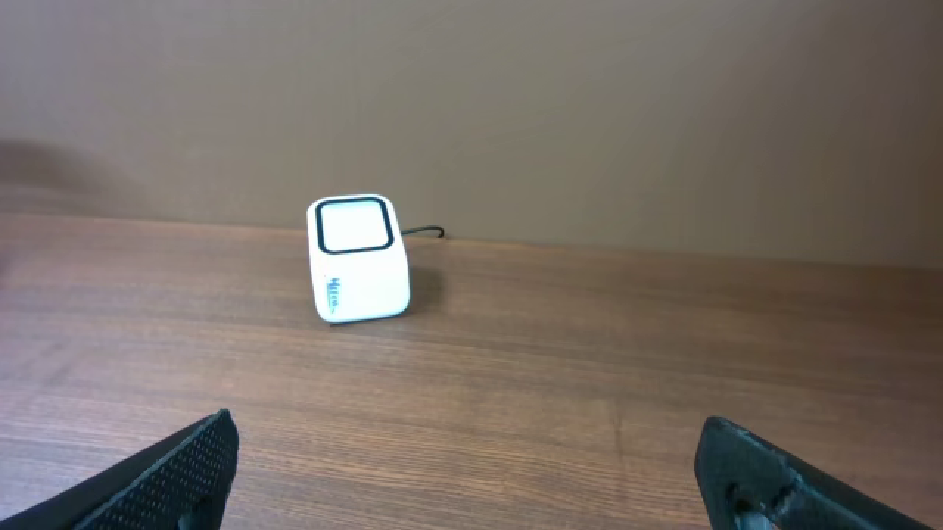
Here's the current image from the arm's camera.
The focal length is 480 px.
The white scanner located at [355, 237] sits 39.4 centimetres from the gripper's fingertips.
